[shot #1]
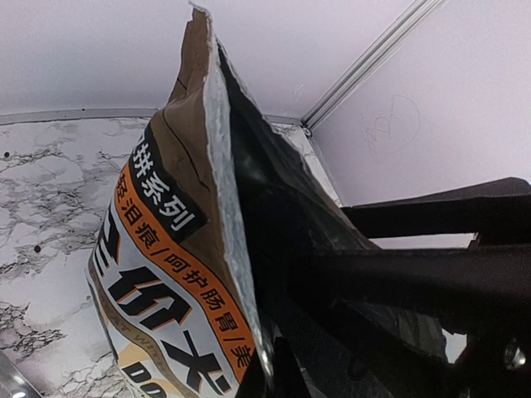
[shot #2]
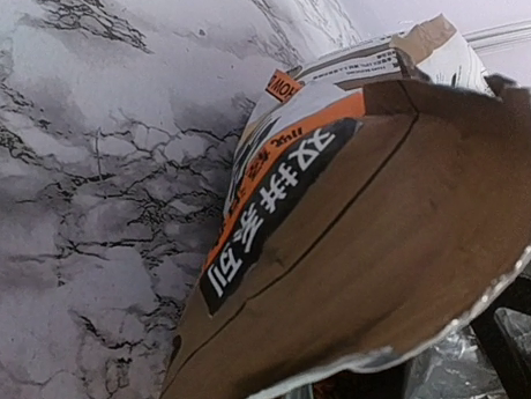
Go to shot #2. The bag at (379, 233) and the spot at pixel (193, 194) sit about 15.0 centimeters from each other.
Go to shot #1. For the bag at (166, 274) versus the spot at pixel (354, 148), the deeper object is the spot at pixel (354, 148).
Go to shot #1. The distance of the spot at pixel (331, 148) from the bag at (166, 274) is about 65.3 centimeters.
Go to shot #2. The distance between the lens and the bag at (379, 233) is 6.2 centimeters.
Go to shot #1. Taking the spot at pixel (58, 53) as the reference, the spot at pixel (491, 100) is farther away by 10.4 centimeters.
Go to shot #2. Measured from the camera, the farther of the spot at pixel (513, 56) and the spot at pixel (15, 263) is the spot at pixel (513, 56).
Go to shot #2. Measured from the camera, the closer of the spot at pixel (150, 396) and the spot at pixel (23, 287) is the spot at pixel (23, 287).
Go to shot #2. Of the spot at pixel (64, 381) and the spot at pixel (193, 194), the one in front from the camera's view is the spot at pixel (64, 381).
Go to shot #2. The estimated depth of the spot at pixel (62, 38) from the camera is 14.3 centimeters.
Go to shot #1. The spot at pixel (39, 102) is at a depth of 33.1 centimeters.
